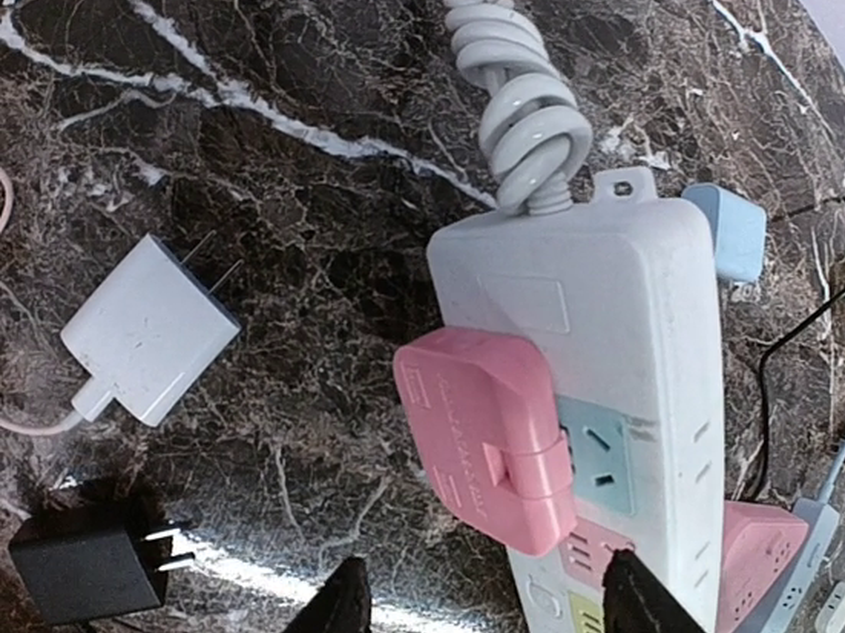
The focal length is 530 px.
**Which direction word would guide someone correctly about where the black adapter @ <94, 563> is relative to the long white power strip @ <604, 282>, right or left?**
left

**After turning the image a quarter turn clockwise, would the pink adapter @ <476, 387> sit below or above the long white power strip @ <604, 282>?**
above

**If motion from the white plug @ <151, 328>'s position to the pink adapter @ <476, 387>'s position continued one more equal step, would it end up to the right or left of the pink adapter @ <476, 387>?**
right

